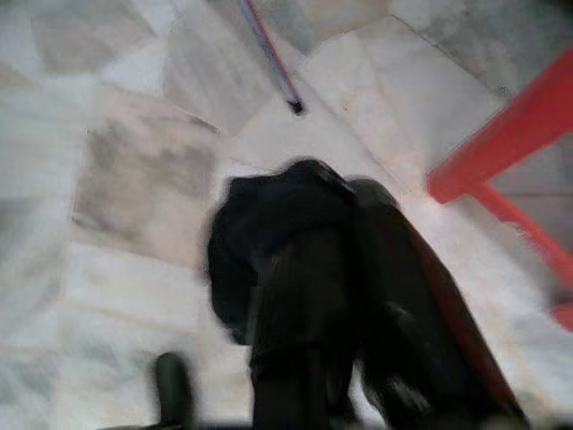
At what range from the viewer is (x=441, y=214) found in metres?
0.646

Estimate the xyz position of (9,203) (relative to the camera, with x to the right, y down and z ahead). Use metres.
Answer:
(-0.605, -0.020, 0.789)

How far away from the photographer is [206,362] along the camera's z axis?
63.3cm

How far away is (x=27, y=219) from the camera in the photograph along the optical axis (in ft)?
2.517

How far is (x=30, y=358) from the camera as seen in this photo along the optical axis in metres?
0.680

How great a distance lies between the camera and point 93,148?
783 millimetres

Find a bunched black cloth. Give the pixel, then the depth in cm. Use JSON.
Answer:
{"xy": [294, 230], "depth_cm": 7.1}

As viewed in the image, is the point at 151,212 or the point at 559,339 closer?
the point at 559,339

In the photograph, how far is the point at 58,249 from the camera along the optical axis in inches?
28.76

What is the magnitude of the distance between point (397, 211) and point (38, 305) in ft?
2.716

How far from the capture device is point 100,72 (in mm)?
834

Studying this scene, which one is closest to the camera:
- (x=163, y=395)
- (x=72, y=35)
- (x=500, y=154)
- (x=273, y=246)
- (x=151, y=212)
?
(x=273, y=246)

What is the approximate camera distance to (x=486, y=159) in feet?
1.550

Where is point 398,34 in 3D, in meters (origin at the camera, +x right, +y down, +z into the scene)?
(0.230, -0.369, 0.750)

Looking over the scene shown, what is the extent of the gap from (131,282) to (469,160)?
0.612 meters

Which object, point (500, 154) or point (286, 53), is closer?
point (500, 154)

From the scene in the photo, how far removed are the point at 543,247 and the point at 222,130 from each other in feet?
1.909

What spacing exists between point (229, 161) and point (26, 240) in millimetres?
457
